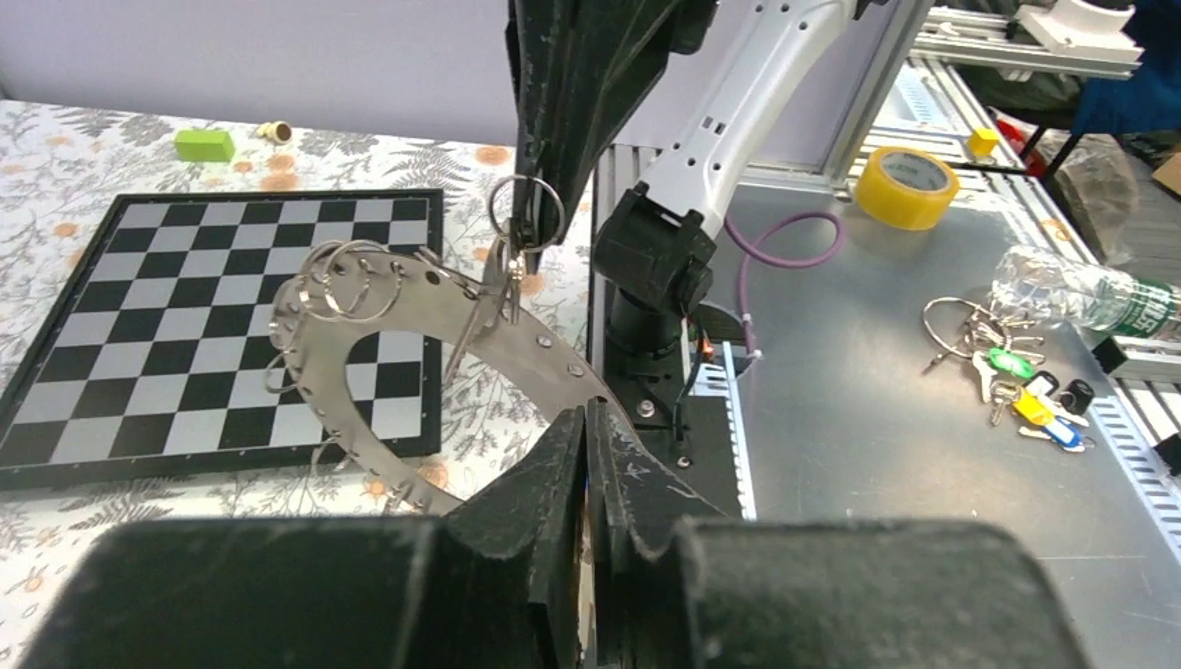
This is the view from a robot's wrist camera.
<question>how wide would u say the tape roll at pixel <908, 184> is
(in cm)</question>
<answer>roughly 10.2 centimeters</answer>
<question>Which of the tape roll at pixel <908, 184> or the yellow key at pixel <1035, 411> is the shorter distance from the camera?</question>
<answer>the yellow key</answer>
